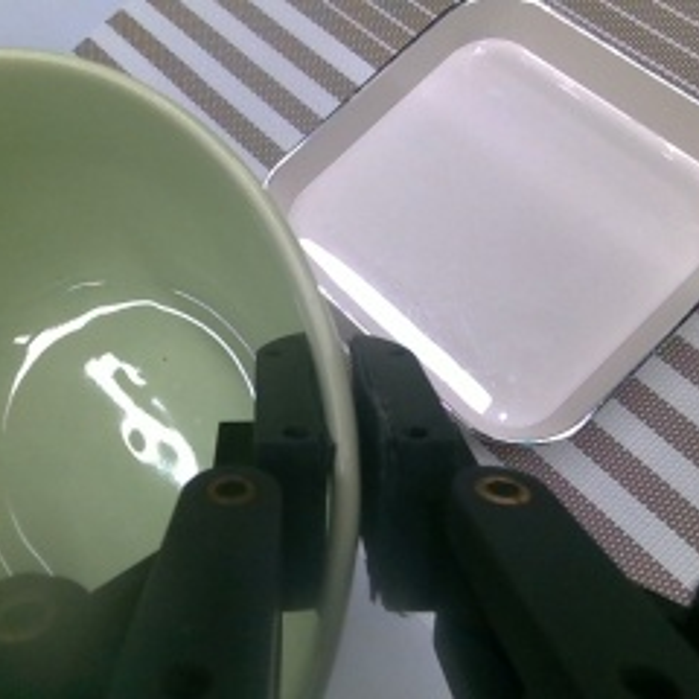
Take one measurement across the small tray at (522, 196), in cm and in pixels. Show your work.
Physical size ≈ 15.3 cm
Opposite edges: (386, 67), (665, 337)
Size in pixels = √((665 − 386)² + (337 − 67)²) = 388 px
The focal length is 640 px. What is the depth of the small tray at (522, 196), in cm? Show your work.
Distance from the camera = focal length × physical size ÷ size in pixels = 640 × 15.3 ÷ 388 = 25.2 cm
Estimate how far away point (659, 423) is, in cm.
22.3
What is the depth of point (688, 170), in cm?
24.5
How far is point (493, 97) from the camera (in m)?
0.27
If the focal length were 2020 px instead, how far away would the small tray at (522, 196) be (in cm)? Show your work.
Distance from the camera = focal length × physical size ÷ size in pixels = 2020 × 15.3 ÷ 388 = 79.7 cm
